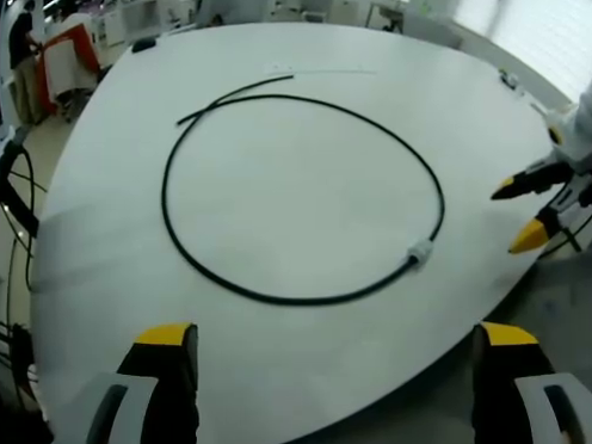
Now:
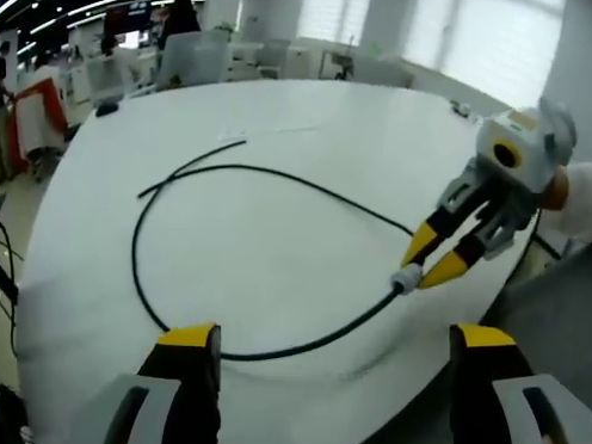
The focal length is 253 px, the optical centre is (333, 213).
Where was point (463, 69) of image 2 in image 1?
[514, 42]
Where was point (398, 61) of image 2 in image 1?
[448, 22]
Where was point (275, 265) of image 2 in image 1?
[315, 201]
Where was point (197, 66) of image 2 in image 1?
[239, 7]
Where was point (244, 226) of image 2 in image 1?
[285, 159]
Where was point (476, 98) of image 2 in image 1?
[525, 72]
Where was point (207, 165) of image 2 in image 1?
[251, 94]
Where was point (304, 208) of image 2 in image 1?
[350, 148]
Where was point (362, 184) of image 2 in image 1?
[409, 133]
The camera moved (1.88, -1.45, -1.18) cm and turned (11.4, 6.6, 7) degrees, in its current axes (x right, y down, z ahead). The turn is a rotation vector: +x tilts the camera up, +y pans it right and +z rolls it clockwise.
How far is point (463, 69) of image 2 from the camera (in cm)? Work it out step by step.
Match in image 1: (514, 42)
Lens distortion: too large to triangulate
Depth ≈ 190.7 cm
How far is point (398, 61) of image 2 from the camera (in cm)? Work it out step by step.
Match in image 1: (448, 22)
Lens distortion: too large to triangulate
Depth ≈ 240.2 cm
